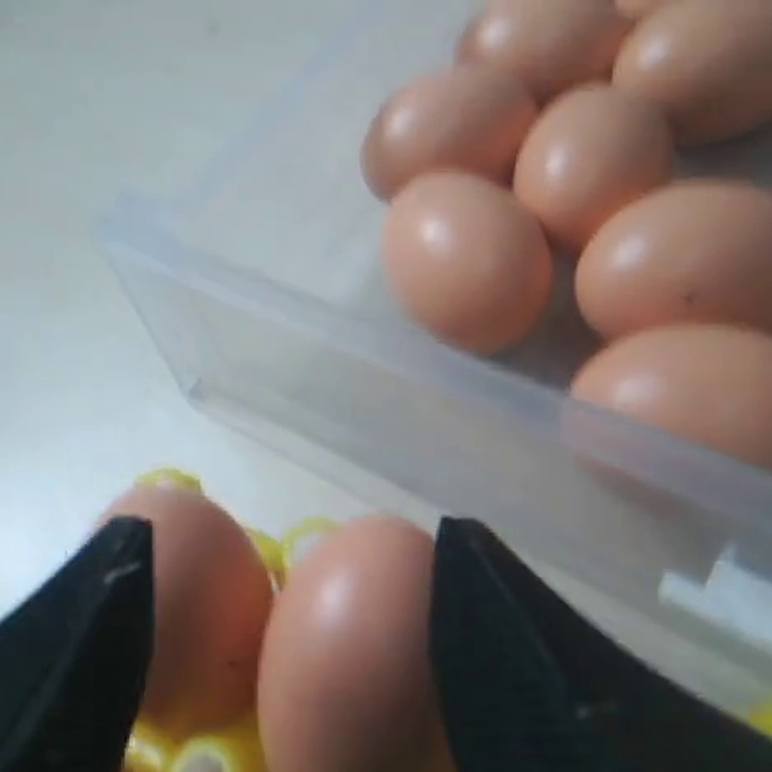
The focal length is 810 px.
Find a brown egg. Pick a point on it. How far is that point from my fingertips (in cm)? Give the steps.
Where the fingertips would meet: pixel (297, 573), depth ≈ 12.0 cm
Brown egg: pixel (464, 253), depth ≈ 21.2 cm
Ahead = object depth - fingertip depth = 21.2 - 12.0 = 9.2 cm
Right of the fingertips ≈ 4.4 cm
Down from the fingertips ≈ -6.0 cm
Total distance = sqrt(ahead^2 + right^2 + down^2) = sqrt(9.2^2 + 4.4^2 + (-6.0)^2) = 11.8 cm
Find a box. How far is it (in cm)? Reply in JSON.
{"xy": [282, 359], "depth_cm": 21.5}
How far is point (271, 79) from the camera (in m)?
0.366
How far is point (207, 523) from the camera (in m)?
0.163
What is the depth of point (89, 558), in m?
0.100
